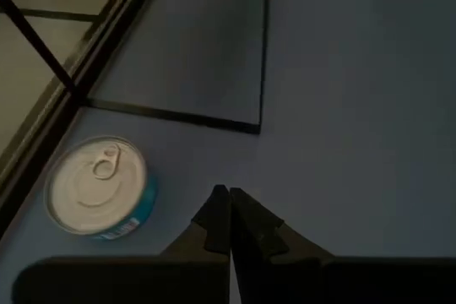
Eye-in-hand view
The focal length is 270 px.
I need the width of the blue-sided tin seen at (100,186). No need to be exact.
I'd put it at 9 centimetres.

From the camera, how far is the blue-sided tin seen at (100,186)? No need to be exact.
It's about 22 centimetres away.

